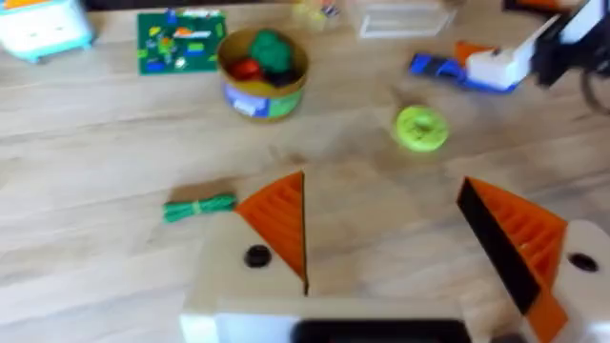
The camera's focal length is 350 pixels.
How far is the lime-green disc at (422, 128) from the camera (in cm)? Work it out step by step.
Real size ≈ 9.4 cm
Edges: (395, 128), (447, 128)
Size in the image = 447 − 395 = 52 px
Distance = focal length × real size / size in the image = 350 × 9.4 / 52 = 63.3 cm
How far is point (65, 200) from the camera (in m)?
0.489
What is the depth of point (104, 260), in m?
0.459
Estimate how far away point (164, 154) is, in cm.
54.1
